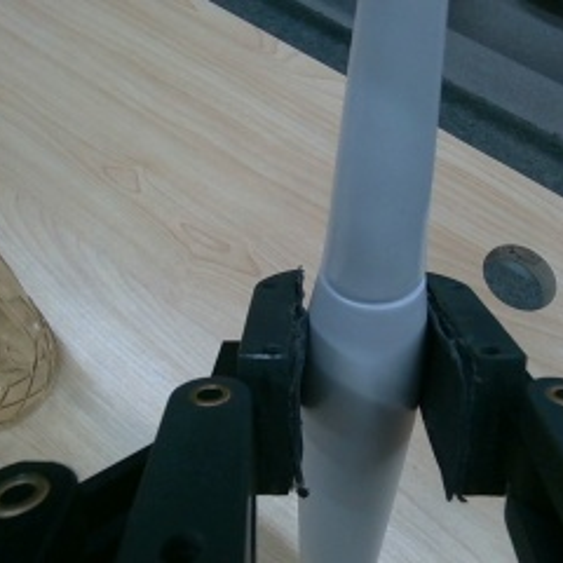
Query: Is the 9.8 centimetres finger gap too small to fit the round grey plug? Answer in JSON.
Result: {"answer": false}
Query: On the screen, to get to the tube, which vertical direction does the round grey plug need to take? Answer in JSON.
Result: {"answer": "up"}
Query: does moving the tube to the round grey plug mean bringing it closer to the camera or farther from the camera? Answer in JSON.
Result: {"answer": "farther"}
Query: To get to the tube, must the round grey plug move right or left in the picture? Answer in JSON.
Result: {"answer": "left"}
